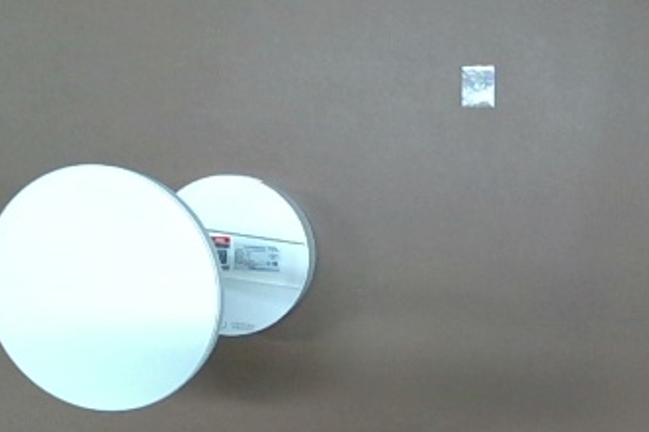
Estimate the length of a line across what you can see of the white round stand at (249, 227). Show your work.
Actual size ~ 10.7 cm
Edge pixels: (234, 177), (277, 319)
Apparent size = sqrt((277 - 234)**2 + (319 - 177)**2) = 148 px
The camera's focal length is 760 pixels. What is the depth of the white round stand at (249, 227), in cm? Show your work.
Depth = focal length * actual size / apparent size = 760 * 10.7 / 148 = 54.9 cm
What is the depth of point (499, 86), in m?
0.562
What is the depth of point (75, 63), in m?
0.561
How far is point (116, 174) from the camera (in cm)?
34.1
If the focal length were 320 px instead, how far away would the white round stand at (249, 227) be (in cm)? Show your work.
Depth = focal length * actual size / apparent size = 320 * 10.7 / 148 = 23.1 cm
